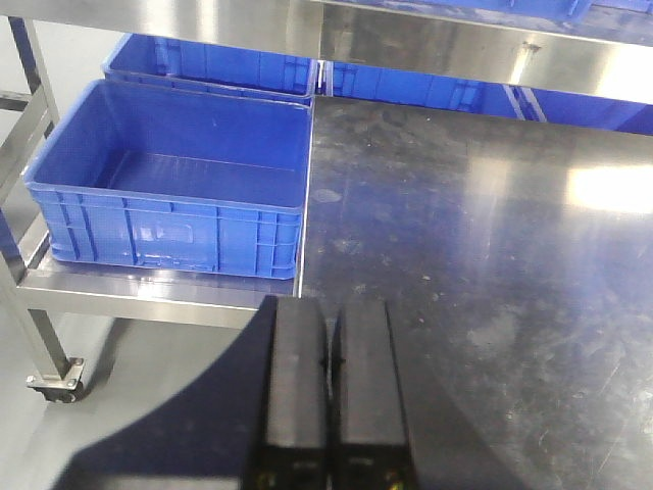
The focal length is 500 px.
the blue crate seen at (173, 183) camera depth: 1.028 metres
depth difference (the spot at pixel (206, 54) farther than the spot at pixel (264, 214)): 0.510 metres
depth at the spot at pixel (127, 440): 0.067 metres
